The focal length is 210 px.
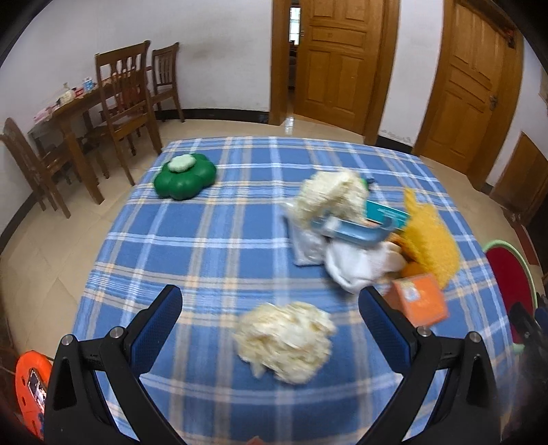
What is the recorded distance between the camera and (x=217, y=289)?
7.31 inches

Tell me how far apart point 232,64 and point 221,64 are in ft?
0.369

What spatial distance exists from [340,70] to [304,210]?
197.9 cm

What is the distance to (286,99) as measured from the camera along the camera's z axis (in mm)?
1774

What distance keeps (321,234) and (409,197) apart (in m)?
0.121

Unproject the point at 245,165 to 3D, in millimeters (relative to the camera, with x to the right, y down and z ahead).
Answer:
(-41, -96, 321)

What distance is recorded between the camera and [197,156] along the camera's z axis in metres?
0.297

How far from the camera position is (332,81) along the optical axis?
5.169ft

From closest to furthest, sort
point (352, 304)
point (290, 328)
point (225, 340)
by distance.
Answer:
1. point (290, 328)
2. point (225, 340)
3. point (352, 304)

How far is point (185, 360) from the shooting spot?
13.9 cm

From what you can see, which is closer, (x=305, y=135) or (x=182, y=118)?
(x=305, y=135)

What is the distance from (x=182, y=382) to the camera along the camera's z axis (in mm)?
125

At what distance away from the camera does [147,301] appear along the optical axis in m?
0.172

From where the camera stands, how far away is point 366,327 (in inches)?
6.29

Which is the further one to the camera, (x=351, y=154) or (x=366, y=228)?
(x=351, y=154)

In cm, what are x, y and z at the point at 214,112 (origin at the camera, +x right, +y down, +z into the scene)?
(-57.5, -115.3, 185.4)

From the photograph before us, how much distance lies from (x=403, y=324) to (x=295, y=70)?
228.8 centimetres

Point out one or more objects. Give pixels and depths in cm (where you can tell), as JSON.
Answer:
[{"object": "yellow foam net", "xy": [429, 236]}, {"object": "blue plaid table", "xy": [212, 246], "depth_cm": 21.8}, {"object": "orange box", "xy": [419, 304], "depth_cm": 12.2}, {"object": "white cloth", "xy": [360, 265], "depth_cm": 15.9}, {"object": "side table", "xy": [77, 106]}, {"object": "crumpled cream paper ball", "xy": [286, 340], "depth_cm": 11.7}]
